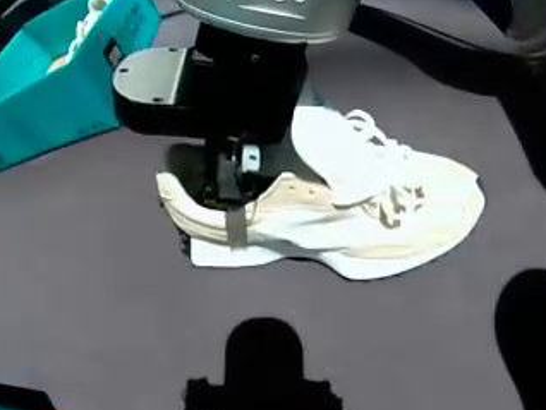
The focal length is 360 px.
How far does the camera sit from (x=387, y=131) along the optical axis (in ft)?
1.35

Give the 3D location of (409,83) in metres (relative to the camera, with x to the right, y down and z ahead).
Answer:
(0.184, -0.173, 0.453)

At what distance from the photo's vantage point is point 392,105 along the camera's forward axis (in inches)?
17.04

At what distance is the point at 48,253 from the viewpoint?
0.41 metres

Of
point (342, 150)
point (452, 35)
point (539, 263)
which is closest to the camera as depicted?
point (342, 150)

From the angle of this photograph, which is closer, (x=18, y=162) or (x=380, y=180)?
(x=380, y=180)

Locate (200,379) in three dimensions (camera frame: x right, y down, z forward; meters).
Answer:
(-0.064, 0.154, 0.291)

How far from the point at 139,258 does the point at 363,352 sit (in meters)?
0.25

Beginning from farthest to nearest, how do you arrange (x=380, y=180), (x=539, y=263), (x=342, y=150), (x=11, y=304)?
(x=11, y=304), (x=539, y=263), (x=380, y=180), (x=342, y=150)

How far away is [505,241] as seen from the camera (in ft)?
1.03

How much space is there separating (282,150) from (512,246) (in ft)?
0.83

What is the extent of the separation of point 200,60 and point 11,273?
0.43 meters

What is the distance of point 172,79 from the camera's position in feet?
0.70

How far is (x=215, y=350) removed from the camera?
0.998ft

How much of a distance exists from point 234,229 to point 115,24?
461 mm

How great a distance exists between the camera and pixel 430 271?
31.1cm

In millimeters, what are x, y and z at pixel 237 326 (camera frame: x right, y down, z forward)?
(-31, 110, 314)

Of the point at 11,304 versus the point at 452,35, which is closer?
the point at 11,304

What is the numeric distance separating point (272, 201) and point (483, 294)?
8.36 inches

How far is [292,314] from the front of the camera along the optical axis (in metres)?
0.31

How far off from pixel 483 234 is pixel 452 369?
0.456ft

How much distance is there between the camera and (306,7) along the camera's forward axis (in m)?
0.14

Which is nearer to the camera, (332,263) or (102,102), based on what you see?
(332,263)
